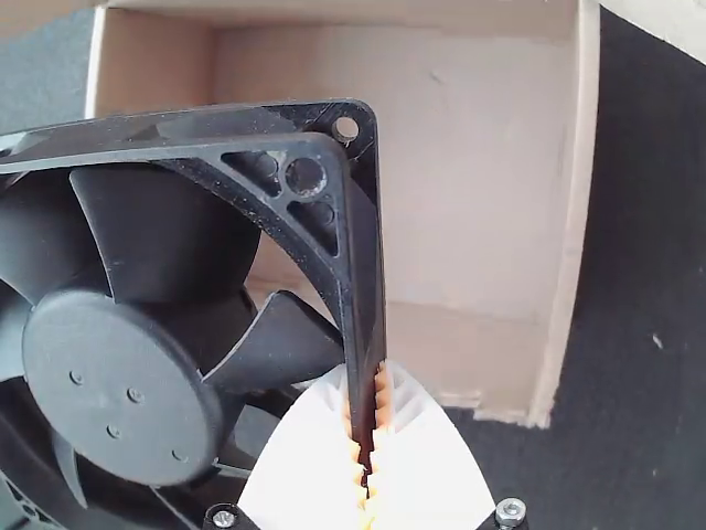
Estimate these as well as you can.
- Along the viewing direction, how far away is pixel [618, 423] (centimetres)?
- approximately 25.4 cm
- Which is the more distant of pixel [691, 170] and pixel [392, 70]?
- pixel [392, 70]
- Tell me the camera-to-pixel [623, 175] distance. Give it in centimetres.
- approximately 23.2 cm
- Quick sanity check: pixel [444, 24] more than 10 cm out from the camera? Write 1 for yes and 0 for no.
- 1
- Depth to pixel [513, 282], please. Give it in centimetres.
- approximately 25.7 cm
